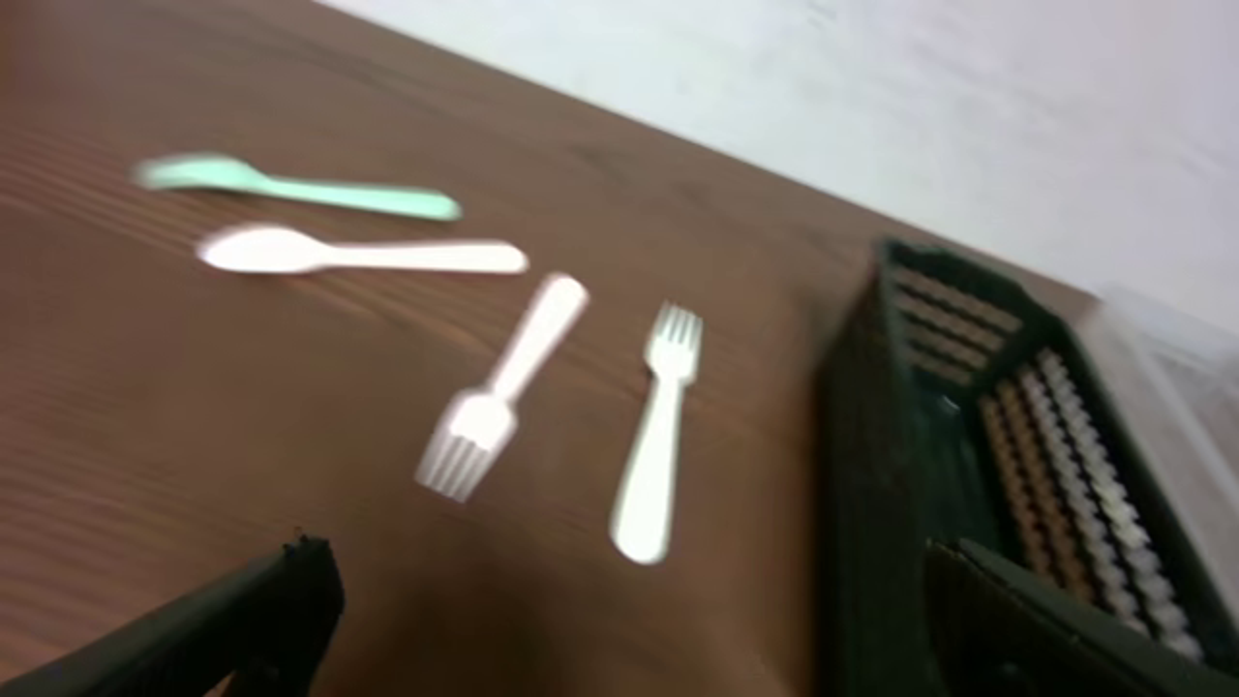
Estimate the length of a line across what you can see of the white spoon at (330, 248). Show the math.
Physical size ≈ 16.2 cm
Endpoints: (198, 248), (517, 248)
Size in pixels = 517 - 198 = 319 px
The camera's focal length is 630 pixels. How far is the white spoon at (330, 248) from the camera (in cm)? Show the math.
Depth = focal length · physical size / size in pixels = 630 · 16.2 / 319 = 32.0 cm
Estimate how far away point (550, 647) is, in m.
0.228
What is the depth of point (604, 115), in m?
0.560
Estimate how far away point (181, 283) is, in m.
0.285
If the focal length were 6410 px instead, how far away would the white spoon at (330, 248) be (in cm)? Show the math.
Depth = focal length · physical size / size in pixels = 6410 · 16.2 / 319 = 325.5 cm
